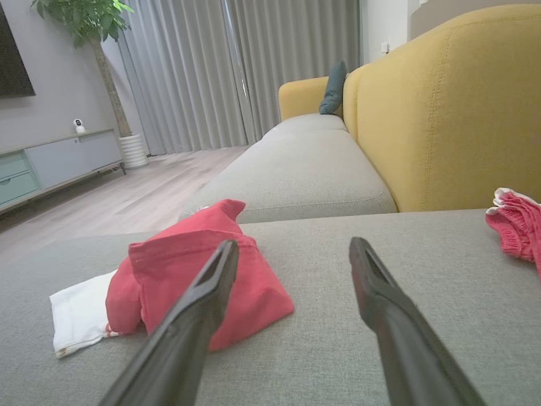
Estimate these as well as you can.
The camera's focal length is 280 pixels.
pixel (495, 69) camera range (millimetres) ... 438
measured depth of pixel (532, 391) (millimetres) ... 154
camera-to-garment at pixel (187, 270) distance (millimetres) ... 223
